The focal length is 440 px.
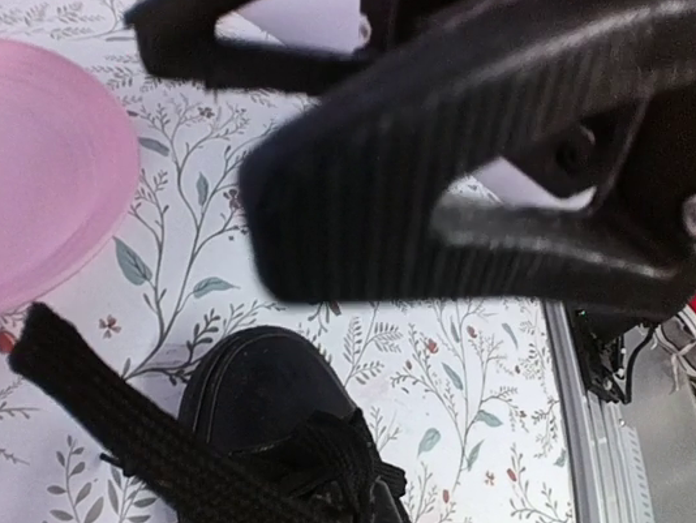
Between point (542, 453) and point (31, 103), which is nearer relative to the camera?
point (31, 103)

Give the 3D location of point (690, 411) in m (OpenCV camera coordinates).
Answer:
(0.635, 0.274, 0.623)

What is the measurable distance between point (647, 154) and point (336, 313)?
0.223m

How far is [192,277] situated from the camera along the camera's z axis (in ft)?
0.729

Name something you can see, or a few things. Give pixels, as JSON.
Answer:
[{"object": "black lace", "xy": [189, 470]}]

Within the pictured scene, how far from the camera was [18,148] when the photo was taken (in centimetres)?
19.1

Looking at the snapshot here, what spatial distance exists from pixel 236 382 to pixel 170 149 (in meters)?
0.177

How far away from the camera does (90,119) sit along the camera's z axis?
22.2 centimetres

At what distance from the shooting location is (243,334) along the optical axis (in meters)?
0.176

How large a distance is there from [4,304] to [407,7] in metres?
0.162

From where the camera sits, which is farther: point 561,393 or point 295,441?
point 561,393

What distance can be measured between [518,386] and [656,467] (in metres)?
0.281

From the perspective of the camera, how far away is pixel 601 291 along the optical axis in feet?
0.185

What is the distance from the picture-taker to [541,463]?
0.958ft

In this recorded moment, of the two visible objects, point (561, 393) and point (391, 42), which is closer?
point (391, 42)

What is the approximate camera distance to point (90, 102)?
0.733ft

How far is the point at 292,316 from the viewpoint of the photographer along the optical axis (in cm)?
24.5

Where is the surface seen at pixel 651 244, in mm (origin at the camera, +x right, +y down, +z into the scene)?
(50, -3, 61)
